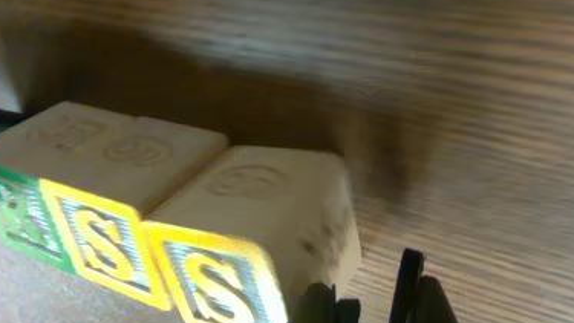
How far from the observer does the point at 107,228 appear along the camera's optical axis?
11.3cm

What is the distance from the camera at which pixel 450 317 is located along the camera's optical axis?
0.07 meters

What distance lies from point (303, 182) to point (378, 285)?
0.04 meters

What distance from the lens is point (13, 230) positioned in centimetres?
13.9

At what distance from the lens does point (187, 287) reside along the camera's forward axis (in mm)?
107

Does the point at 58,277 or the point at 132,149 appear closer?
the point at 132,149

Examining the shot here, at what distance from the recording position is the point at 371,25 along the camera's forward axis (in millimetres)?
90

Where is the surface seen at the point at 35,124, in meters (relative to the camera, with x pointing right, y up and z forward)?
(-0.067, 0.010, 0.140)

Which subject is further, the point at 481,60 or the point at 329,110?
the point at 329,110

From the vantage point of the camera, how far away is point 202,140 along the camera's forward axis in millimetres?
121

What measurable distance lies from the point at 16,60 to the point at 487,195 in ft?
0.46

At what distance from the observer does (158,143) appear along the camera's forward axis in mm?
123

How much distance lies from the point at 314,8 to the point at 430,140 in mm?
34

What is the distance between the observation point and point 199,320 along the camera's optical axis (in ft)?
0.36

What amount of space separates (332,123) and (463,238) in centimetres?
3.7

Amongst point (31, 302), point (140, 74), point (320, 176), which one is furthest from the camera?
point (31, 302)

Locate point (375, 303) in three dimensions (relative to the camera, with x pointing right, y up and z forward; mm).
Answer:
(23, -36, 128)

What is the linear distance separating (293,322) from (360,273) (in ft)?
0.18

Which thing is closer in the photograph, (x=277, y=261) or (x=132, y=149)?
(x=277, y=261)

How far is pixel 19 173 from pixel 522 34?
113 millimetres

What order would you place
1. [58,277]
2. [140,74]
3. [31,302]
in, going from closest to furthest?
[140,74], [58,277], [31,302]

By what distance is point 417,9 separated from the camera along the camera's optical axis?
8.3cm

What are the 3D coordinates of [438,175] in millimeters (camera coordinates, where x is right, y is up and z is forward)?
(31, -3, 99)
